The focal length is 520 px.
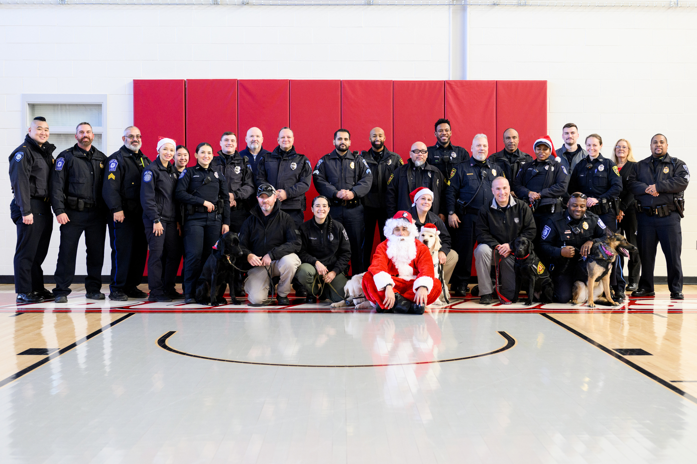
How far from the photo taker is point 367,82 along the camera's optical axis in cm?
680

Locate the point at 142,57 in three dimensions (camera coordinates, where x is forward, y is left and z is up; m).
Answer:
(6.92, 2.75, 2.33)

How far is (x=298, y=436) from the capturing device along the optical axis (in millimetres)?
2066

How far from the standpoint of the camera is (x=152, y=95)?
6734 mm

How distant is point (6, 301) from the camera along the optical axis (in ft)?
17.3

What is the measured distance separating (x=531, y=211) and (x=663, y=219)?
1.50 metres

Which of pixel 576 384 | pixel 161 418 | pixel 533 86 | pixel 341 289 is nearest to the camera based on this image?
pixel 161 418

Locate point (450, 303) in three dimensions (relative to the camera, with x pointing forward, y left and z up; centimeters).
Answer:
(515, -102, -71)

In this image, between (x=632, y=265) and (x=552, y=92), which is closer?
(x=632, y=265)

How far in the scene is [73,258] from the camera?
5277 millimetres

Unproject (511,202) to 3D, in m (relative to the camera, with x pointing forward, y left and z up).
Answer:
(5.35, -1.69, 0.31)

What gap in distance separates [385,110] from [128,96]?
135 inches

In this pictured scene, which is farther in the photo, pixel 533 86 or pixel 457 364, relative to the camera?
pixel 533 86

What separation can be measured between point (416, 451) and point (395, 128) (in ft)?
17.5

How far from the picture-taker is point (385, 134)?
680 cm

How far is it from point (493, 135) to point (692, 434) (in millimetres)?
5201

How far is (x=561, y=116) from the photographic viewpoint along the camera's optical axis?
699cm

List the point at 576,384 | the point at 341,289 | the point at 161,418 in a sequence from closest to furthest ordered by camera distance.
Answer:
1. the point at 161,418
2. the point at 576,384
3. the point at 341,289

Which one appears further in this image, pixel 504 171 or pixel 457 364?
pixel 504 171

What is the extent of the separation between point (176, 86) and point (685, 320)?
6.17 meters

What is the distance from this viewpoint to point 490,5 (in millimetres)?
7004

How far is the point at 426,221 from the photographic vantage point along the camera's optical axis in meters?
5.29

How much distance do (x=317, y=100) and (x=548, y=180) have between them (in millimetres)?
3063
